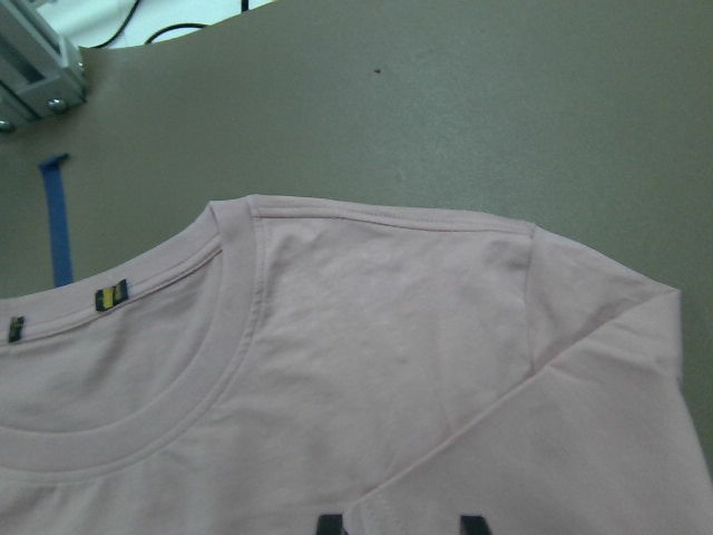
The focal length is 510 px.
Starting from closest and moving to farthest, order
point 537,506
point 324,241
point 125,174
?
1. point 537,506
2. point 324,241
3. point 125,174

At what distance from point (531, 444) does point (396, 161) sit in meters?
0.142

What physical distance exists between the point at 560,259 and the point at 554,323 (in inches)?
1.15

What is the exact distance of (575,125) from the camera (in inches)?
9.79

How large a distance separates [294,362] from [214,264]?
0.064m

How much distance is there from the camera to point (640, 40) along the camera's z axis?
0.859 feet

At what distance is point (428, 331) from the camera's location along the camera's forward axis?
22.0 centimetres

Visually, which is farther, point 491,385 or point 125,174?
point 125,174

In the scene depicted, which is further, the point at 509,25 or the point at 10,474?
the point at 509,25

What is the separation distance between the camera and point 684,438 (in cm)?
18.9

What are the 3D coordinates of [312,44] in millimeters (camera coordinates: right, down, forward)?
(-26, -126, 292)

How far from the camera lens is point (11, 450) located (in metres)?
0.227

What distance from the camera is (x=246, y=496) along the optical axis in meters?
0.206

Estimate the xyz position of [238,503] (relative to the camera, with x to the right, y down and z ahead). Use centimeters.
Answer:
(-4.7, 9.5, 20.5)

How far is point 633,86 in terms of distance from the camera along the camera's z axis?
252 millimetres

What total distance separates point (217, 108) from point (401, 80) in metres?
0.102

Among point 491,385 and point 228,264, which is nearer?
point 491,385

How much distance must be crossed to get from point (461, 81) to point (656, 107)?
0.308 feet

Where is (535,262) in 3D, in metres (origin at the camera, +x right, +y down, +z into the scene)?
(0.077, -0.001, 0.224)

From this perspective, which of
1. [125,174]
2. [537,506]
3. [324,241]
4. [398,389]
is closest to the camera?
[537,506]

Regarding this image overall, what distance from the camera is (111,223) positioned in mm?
266

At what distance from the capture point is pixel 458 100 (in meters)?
0.264

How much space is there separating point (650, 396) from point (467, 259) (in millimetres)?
88
